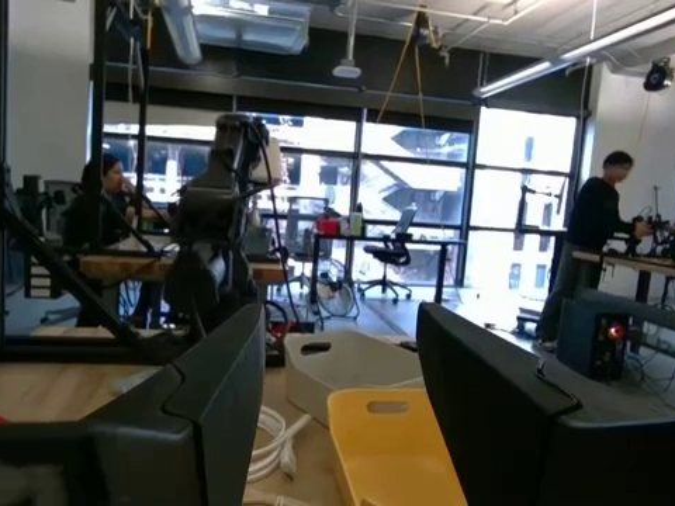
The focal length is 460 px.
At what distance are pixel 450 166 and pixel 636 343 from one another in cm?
236.3

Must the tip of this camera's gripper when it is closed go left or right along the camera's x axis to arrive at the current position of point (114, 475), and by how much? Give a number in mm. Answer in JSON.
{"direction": "left", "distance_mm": 22}

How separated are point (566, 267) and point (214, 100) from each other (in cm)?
362.3

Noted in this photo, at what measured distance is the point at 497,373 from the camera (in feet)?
0.25

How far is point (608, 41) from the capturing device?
3.41 metres

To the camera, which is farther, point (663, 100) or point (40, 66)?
point (663, 100)

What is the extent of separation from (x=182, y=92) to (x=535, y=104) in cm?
368.1

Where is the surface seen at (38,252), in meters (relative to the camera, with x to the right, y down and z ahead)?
(-0.449, -0.001, 0.657)

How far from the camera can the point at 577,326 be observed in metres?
3.43

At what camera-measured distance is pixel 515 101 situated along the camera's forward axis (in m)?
4.89

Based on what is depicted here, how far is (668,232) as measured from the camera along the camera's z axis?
132.08 inches

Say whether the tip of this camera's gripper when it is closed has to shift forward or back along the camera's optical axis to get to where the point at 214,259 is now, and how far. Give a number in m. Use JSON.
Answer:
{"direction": "forward", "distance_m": 0.401}

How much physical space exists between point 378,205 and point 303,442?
447.5 cm

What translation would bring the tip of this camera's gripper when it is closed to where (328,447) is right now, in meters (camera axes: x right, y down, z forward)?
(-0.015, 0.203, 0.409)

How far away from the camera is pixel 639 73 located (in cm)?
450.7

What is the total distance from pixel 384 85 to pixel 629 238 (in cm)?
266.9

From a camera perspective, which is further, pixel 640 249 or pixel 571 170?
pixel 571 170

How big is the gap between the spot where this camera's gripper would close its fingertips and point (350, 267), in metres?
4.65

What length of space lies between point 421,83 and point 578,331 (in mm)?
2872

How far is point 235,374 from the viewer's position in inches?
2.89

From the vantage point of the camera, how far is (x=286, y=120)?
4759mm

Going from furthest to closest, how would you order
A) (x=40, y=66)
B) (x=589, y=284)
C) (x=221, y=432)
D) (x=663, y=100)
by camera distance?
(x=663, y=100), (x=589, y=284), (x=40, y=66), (x=221, y=432)

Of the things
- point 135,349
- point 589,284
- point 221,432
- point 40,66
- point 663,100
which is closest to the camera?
point 221,432

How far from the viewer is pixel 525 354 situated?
83mm

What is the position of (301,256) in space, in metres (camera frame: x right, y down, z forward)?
(-0.385, 0.035, 4.811)

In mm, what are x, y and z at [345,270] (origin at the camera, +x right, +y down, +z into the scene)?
(70, 178, 4722)

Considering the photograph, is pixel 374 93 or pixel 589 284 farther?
pixel 374 93
